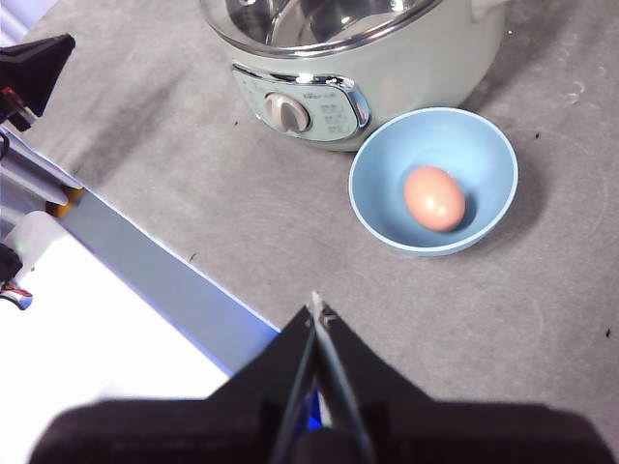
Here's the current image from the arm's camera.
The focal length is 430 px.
Should a rope on the egg at pixel (432, 195) be pulled rightwards to centre it in the frame?

no

For the blue bowl at pixel (450, 139) to come late in a sideways sweep across the picture, which side should the sweep start on, right or left?

left

